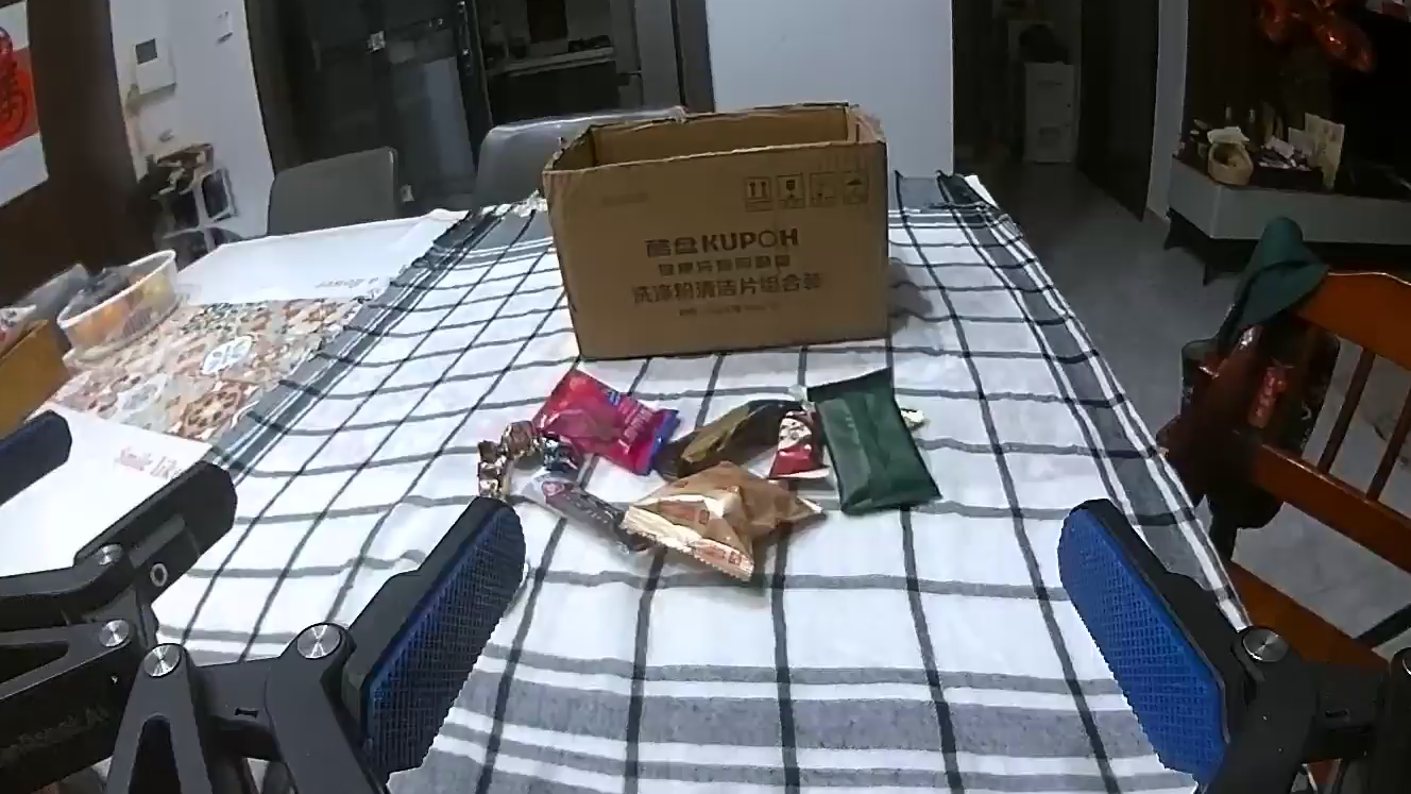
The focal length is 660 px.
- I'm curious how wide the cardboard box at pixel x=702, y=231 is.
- 0.227 m
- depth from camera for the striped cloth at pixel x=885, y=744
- 0.209 m
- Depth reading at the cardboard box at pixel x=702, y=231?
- 0.435 m
